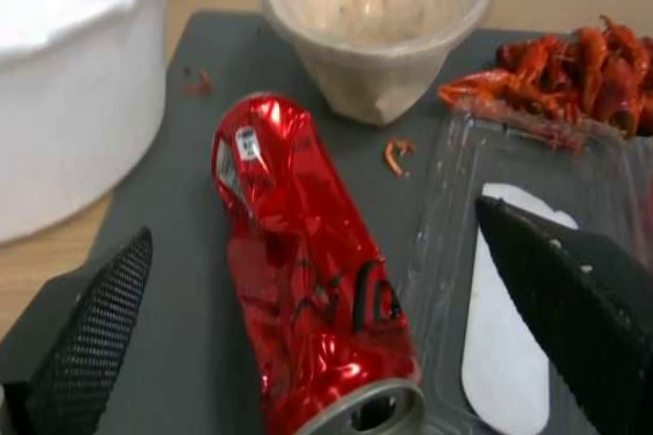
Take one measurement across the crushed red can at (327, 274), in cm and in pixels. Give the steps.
Actual span ≈ 6.3 cm
Opposite edges: (237, 295), (383, 262)
Span in pixels = √((383 − 237)² + (295 − 262)²) = 150 px
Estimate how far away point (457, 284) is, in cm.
20.5
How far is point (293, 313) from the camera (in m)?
0.140
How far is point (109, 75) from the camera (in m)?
0.199
